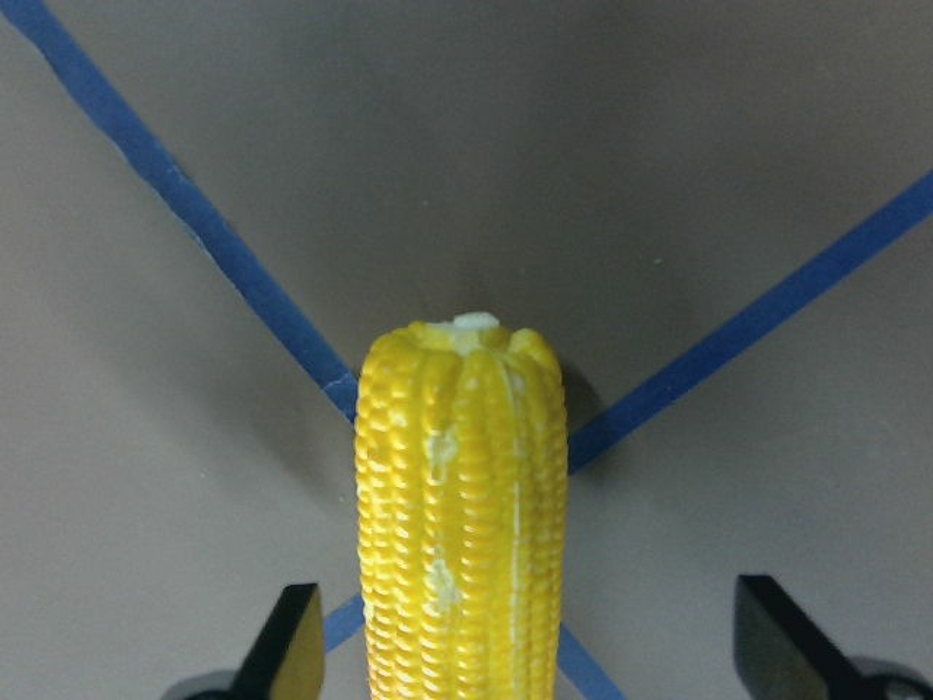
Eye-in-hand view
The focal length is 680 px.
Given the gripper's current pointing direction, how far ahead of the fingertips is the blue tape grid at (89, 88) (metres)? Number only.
0.028
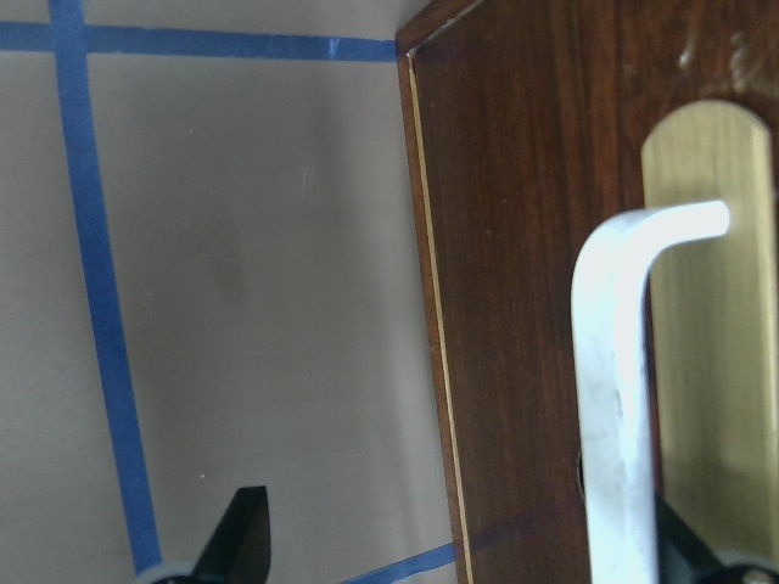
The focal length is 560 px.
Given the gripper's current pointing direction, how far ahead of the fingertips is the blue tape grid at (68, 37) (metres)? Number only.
0.057
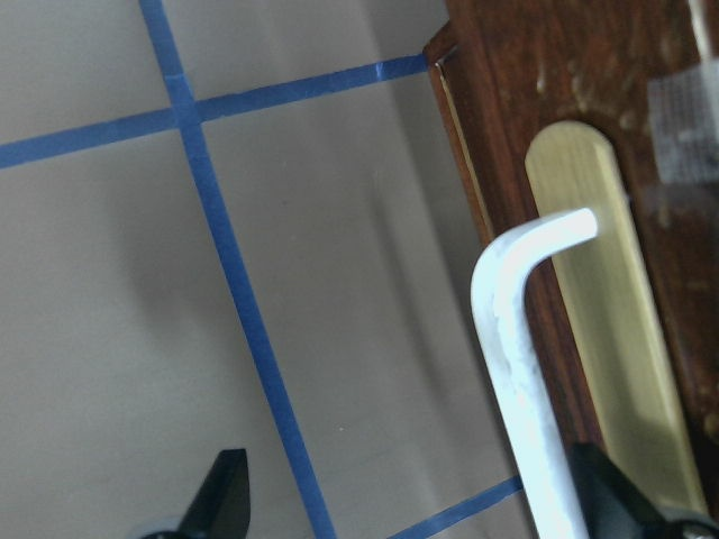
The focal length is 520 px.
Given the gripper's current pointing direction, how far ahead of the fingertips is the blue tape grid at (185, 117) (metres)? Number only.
0.098
